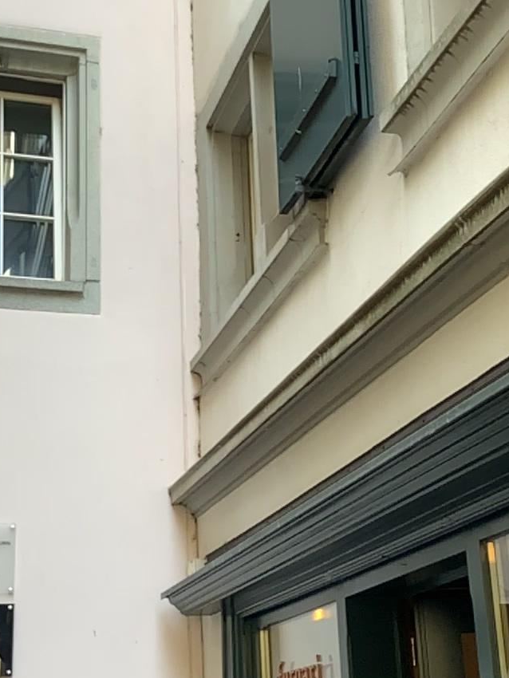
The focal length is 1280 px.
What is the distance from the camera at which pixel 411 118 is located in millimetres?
3644

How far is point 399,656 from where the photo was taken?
415 cm

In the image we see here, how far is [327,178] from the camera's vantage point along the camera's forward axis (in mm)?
4172

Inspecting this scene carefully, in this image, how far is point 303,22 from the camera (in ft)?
14.2

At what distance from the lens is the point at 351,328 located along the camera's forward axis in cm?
370

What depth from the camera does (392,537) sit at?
354 centimetres
